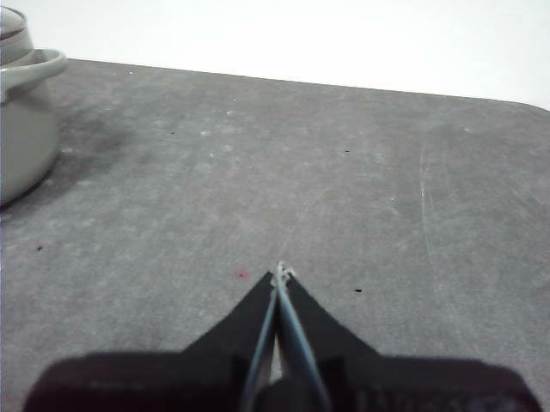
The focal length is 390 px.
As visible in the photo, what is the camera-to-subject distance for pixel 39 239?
30.8 cm

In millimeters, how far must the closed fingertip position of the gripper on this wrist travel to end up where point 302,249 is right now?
190

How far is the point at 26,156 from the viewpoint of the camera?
1.065ft

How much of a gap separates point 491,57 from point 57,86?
0.707 metres

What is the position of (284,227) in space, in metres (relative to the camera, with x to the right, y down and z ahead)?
(0.002, 0.021, 0.345)

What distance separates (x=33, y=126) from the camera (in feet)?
1.063

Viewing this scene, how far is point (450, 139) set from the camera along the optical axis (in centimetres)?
53.8

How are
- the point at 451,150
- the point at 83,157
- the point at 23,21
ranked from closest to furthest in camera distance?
1. the point at 23,21
2. the point at 83,157
3. the point at 451,150

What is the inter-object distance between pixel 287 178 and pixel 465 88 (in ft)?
1.507

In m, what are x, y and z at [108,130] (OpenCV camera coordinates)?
(-0.216, -0.093, 0.485)

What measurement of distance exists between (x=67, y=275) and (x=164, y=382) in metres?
0.266

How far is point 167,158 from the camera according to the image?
0.436 m

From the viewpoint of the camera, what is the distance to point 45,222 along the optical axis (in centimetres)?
32.6

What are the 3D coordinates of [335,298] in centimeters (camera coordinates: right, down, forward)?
(3.9, 6.8, 28.0)

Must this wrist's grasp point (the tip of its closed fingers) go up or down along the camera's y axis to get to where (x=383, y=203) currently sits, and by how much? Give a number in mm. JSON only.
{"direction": "up", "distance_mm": 27}

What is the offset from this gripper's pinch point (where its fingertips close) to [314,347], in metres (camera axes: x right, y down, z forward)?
(0.007, 0.004, -0.052)

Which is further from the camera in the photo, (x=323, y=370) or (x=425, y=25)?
(x=425, y=25)

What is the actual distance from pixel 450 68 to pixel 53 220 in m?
0.648

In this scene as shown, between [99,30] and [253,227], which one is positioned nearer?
[253,227]

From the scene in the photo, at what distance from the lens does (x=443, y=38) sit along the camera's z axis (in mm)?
651

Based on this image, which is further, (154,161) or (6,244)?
(154,161)

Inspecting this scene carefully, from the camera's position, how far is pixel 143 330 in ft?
0.805

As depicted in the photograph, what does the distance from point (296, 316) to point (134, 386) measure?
0.163 feet

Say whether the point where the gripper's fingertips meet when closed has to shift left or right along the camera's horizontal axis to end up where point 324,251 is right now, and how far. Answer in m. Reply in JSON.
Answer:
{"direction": "right", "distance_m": 0.036}

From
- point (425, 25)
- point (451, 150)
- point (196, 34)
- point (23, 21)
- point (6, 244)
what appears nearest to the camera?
point (6, 244)

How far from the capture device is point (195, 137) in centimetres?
48.5

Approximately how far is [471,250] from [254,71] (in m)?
0.521
